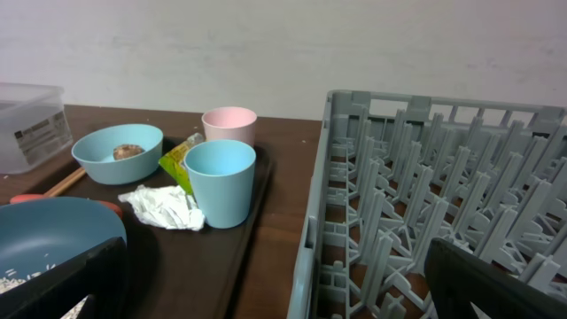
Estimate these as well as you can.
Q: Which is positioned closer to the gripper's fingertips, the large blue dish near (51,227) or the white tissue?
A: The white tissue
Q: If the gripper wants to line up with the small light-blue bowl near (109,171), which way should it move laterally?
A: Left
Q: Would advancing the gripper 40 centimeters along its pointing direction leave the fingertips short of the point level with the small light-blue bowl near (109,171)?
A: Nope
